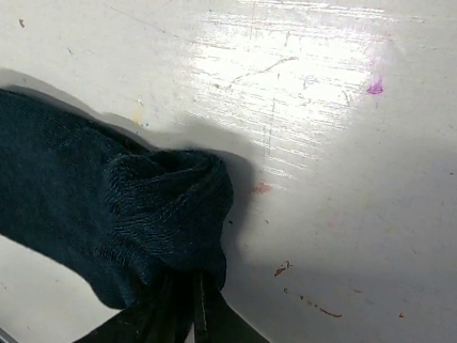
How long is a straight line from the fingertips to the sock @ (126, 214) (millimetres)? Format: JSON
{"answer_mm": 35}
